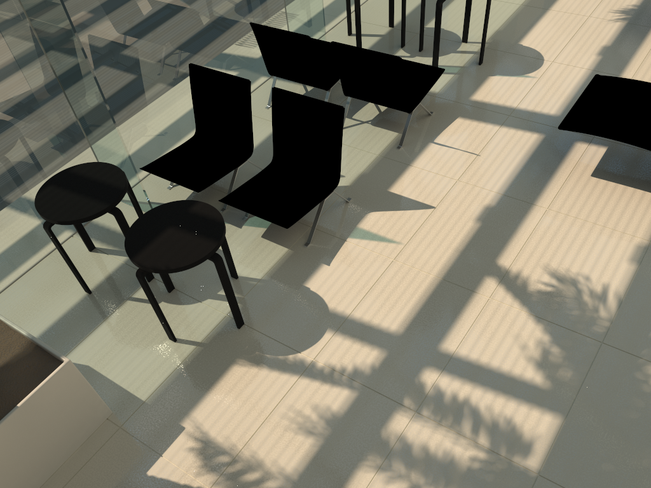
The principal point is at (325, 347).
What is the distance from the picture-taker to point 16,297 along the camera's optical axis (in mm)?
4593

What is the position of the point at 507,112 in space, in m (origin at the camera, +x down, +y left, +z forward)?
(-2.33, -1.81, 5.50)

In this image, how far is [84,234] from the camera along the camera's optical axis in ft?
15.5

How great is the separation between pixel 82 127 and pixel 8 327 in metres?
2.01

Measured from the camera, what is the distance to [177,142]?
557 centimetres

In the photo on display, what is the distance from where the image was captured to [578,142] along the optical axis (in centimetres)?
512

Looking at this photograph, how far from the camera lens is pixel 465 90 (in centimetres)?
580

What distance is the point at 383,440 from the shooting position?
11.6 ft

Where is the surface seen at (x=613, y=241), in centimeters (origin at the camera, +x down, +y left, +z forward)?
(-83, -227, 436)

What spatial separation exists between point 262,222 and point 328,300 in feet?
3.66

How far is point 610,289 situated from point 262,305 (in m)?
2.59

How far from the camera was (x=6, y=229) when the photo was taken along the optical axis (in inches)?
176

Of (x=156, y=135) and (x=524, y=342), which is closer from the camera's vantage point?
(x=524, y=342)

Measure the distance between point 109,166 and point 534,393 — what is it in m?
3.52

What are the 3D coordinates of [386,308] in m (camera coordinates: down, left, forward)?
(-0.29, -0.46, 4.16)

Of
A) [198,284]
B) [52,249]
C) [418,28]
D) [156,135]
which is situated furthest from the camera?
[418,28]

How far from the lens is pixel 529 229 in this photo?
14.8 feet

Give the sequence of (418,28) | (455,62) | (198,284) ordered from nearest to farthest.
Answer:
(198,284) < (455,62) < (418,28)

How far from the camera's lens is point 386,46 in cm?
651

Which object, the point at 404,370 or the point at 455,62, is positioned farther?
the point at 455,62

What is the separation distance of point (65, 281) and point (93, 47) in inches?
74.4

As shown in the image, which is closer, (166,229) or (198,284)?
(166,229)

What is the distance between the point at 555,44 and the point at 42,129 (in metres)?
5.39
